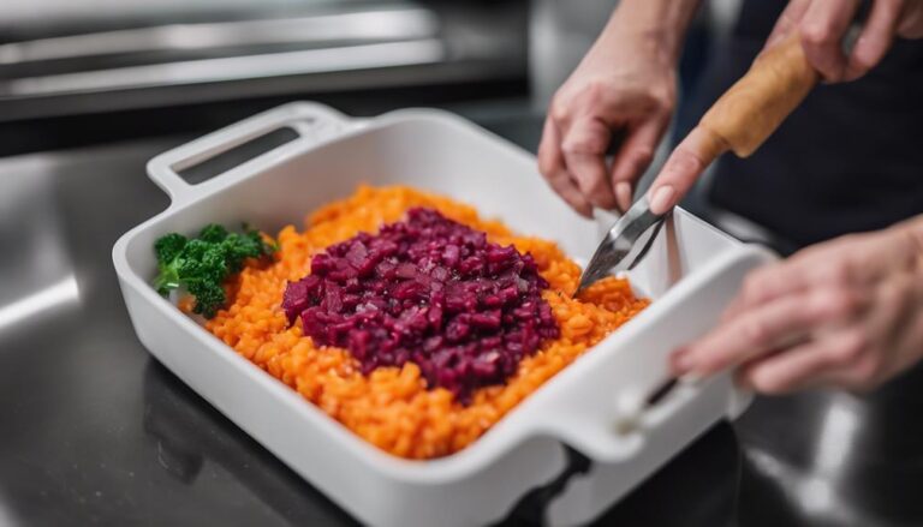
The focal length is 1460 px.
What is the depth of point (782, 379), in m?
0.609
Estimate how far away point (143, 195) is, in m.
0.899
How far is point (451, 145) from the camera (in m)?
0.862
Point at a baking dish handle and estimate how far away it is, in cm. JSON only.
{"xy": [239, 136], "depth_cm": 81.9}
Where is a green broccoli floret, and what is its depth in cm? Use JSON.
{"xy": [206, 263], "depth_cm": 74.2}
